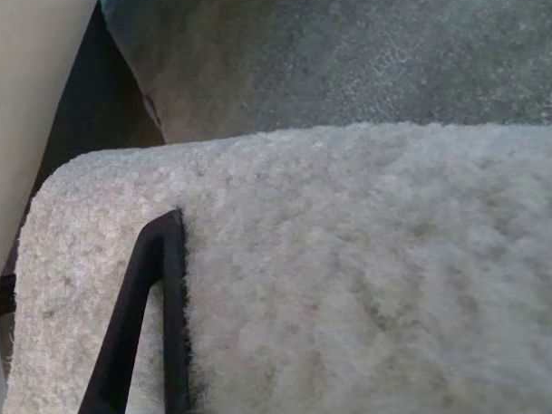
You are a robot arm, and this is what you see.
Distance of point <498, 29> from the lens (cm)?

26.9

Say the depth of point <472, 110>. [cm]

27.9

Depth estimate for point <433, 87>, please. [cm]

29.2

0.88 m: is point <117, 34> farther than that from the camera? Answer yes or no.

No.

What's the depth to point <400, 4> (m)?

0.303

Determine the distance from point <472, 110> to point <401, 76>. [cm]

4.1

